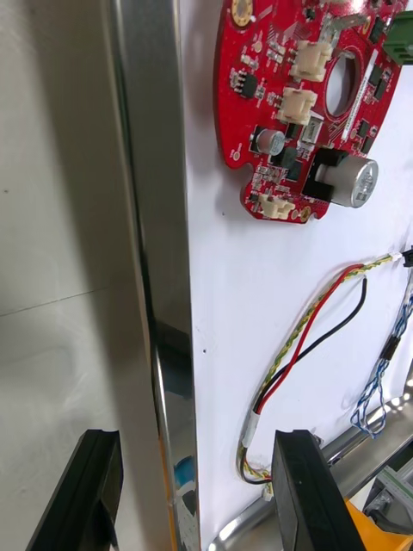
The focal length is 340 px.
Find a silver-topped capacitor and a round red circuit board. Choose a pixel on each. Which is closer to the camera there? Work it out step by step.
Silver-topped capacitor: pixel (353, 181), depth: about 10.6 cm
Round red circuit board: pixel (266, 52), depth: about 8.3 cm
Compare the depths: 8.3 < 10.6
Closer: round red circuit board
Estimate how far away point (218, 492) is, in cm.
19.6
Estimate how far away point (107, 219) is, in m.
0.095
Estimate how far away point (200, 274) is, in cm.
12.1
